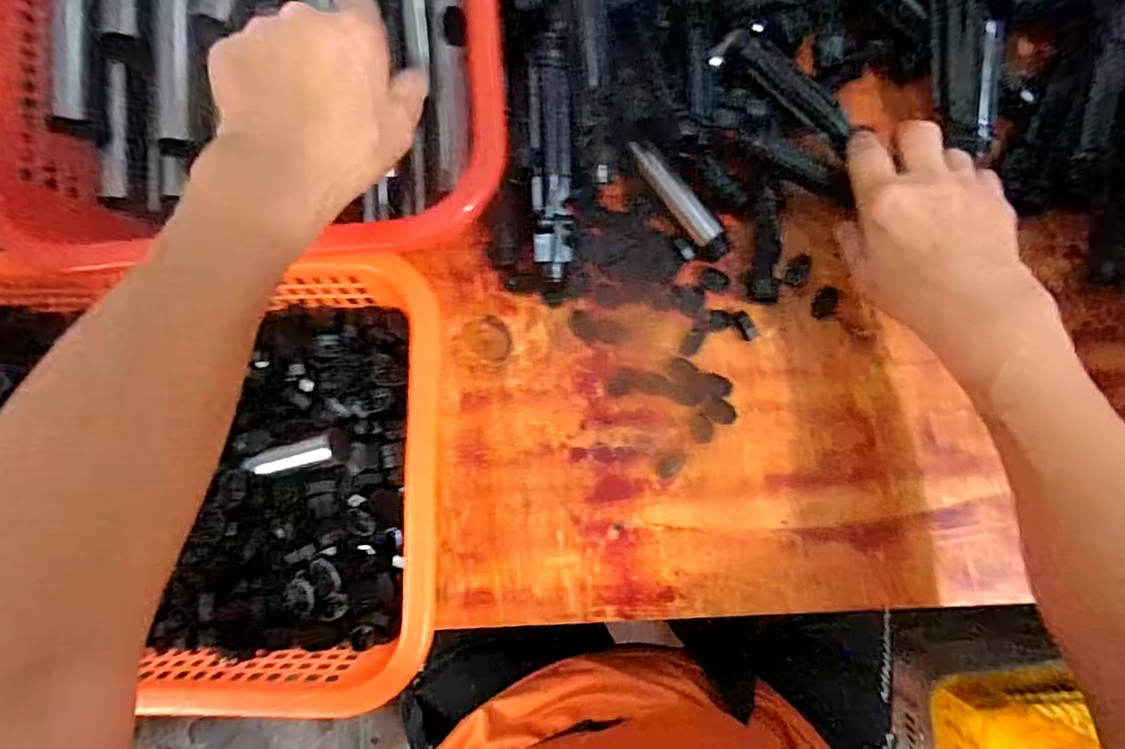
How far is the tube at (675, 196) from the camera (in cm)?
41.1
